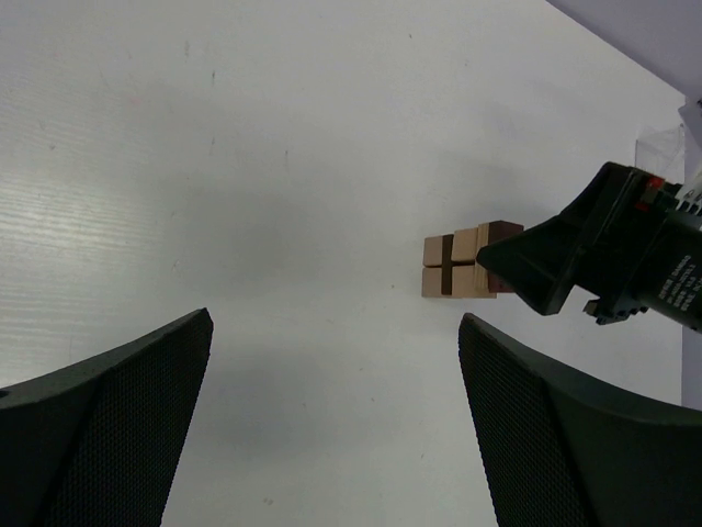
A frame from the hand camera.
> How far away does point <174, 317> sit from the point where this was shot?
Maybe 33.3cm.
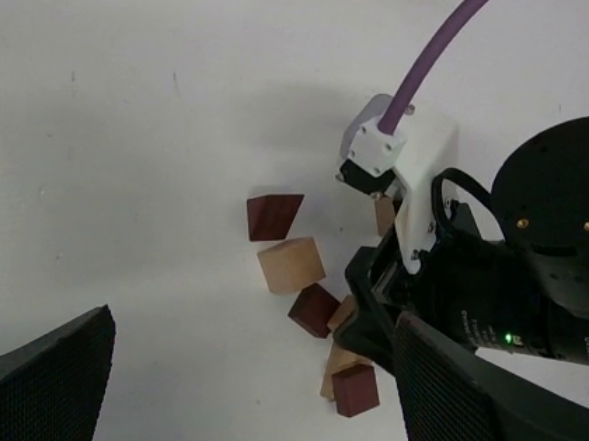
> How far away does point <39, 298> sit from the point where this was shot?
Maybe 29.7cm.
